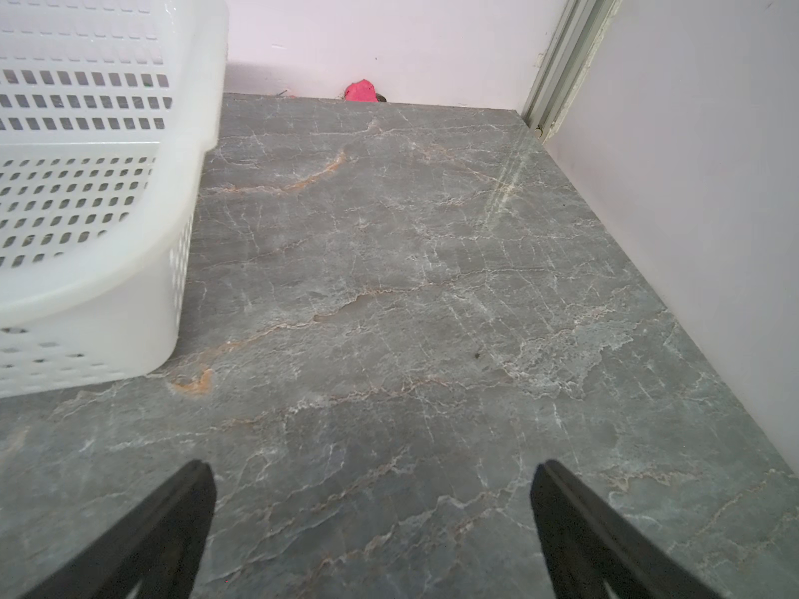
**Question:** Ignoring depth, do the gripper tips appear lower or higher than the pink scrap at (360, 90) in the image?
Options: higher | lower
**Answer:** lower

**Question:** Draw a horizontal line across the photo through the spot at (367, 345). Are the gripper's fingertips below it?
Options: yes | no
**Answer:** yes

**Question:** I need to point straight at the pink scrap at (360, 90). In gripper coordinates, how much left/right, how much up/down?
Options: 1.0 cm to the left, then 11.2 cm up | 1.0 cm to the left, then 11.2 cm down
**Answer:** 1.0 cm to the left, then 11.2 cm up

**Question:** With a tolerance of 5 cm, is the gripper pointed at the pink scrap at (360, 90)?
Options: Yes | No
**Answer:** No

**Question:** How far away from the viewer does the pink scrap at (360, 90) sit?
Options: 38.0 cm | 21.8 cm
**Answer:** 38.0 cm

